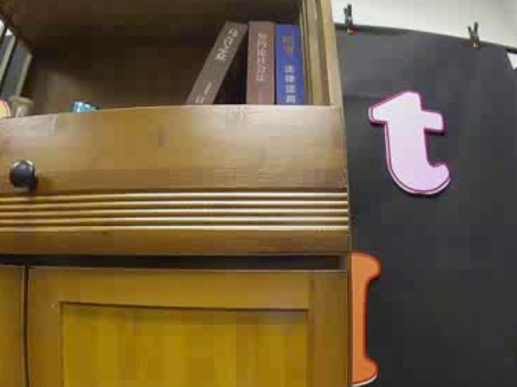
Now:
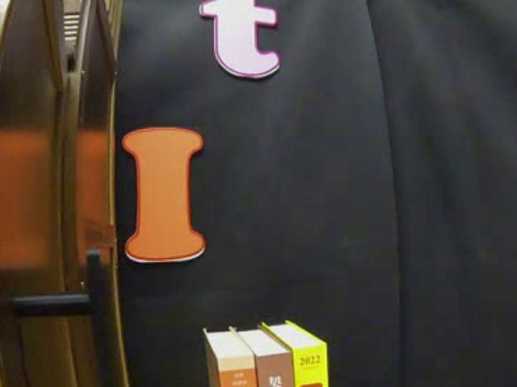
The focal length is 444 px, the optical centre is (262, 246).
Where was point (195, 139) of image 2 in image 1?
[373, 264]
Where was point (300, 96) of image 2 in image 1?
[470, 214]
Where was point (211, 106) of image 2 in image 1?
[389, 226]
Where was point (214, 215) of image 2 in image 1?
[394, 343]
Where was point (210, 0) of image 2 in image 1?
[378, 103]
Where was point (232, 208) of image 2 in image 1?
[411, 336]
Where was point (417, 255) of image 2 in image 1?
out of view
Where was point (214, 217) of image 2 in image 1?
[393, 344]
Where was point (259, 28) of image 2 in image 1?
[428, 136]
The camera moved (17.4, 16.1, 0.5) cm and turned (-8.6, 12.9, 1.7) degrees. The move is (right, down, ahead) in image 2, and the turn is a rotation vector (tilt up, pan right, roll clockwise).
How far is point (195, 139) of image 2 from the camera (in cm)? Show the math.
Match in image 1: (373, 264)
Lens distortion: too large to triangulate
Depth by eye ≈ 95.2 cm
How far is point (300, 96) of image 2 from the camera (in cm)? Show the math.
Match in image 1: (470, 214)
Lens distortion: too large to triangulate
Depth by eye ≈ 101.6 cm
